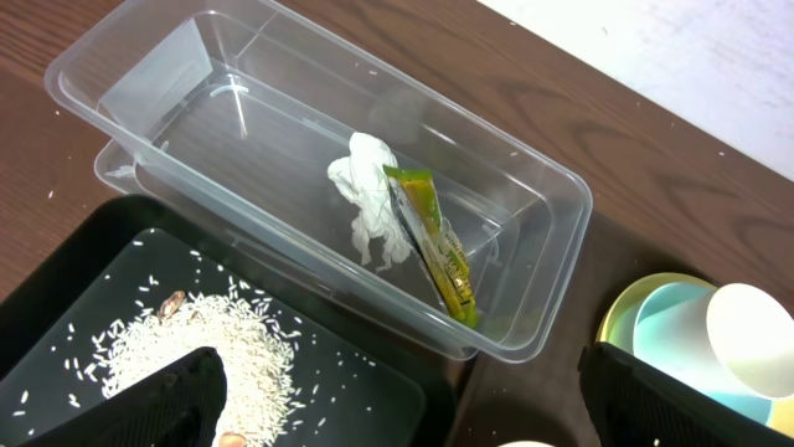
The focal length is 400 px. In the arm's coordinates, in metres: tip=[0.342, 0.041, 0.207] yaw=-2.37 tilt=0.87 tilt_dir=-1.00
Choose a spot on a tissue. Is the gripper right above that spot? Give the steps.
Tissue: at (356, 175)
Where the gripper would land: (328, 382)
Gap right in the picture ≈ 0.006 m
Gap up in the picture ≈ 0.146 m
Picture right, in the arm's axes = (cos(yaw), sin(yaw)) = (cos(-2.37), sin(-2.37)) = (-0.717, -0.697)
Picture up, in the arm's axes = (-sin(yaw), cos(yaw)) = (0.697, -0.717)
Move = gap right · picture right + gap up · picture up = 0.006 · (-0.717, -0.697) + 0.146 · (0.697, -0.717) = (0.097, -0.109) m
Goal = tip + move = (0.342, 0.041) + (0.097, -0.109) = (0.439, -0.068) m
Length of the move = √(0.097² + (-0.109)²) = 0.146 m
Lined up (within 0.02 m)? 0.146 ≥ 0.02, so no
